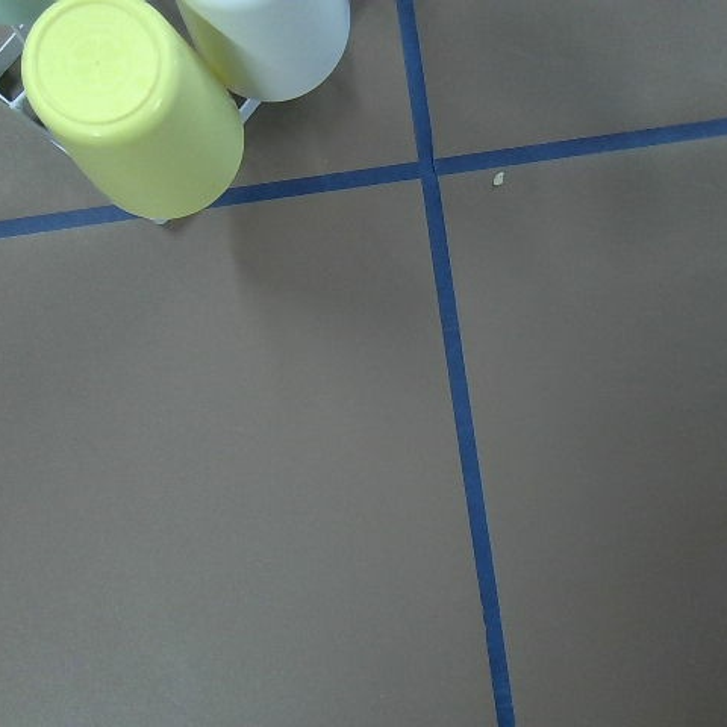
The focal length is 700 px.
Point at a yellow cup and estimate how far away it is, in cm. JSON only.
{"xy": [149, 124], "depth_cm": 25.0}
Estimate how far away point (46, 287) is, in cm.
40.2
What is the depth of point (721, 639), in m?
0.40
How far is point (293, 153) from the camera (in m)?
0.40
